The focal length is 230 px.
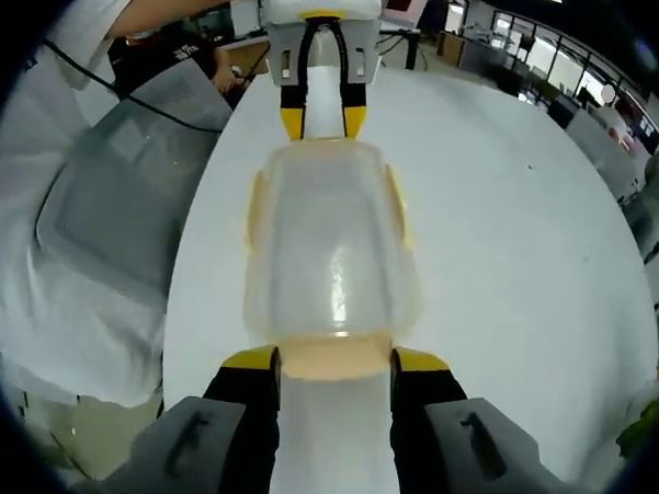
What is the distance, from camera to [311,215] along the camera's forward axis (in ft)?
0.738

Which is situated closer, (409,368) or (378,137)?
(409,368)

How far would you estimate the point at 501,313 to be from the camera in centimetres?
18.9

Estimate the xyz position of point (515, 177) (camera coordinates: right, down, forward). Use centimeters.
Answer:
(32.4, -12.1, 29.4)

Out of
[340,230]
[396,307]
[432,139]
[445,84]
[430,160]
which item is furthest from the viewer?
[445,84]

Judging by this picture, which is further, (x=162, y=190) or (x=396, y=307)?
(x=162, y=190)

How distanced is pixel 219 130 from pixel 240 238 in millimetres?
302

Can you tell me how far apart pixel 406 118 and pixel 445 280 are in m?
0.315

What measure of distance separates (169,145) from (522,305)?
532 millimetres

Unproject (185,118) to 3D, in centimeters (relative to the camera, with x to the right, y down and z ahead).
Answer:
(-25.7, -22.9, 30.9)

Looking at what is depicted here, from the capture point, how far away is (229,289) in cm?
21.4

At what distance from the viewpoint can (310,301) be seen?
0.192 metres

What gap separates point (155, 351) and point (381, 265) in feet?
0.983

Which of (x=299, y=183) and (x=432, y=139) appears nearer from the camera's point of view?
(x=299, y=183)

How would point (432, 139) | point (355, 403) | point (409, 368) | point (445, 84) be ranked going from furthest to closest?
1. point (445, 84)
2. point (432, 139)
3. point (355, 403)
4. point (409, 368)

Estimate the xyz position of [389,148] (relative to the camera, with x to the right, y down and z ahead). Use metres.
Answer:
(0.090, -0.148, 0.317)

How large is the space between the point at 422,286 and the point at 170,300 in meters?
0.266

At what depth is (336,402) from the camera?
0.161 meters

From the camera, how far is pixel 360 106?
18.0 centimetres

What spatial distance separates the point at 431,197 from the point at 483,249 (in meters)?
0.091

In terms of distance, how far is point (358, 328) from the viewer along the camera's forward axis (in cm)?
17.9

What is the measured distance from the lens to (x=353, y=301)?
19.0 centimetres

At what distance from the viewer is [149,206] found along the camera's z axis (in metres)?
0.230
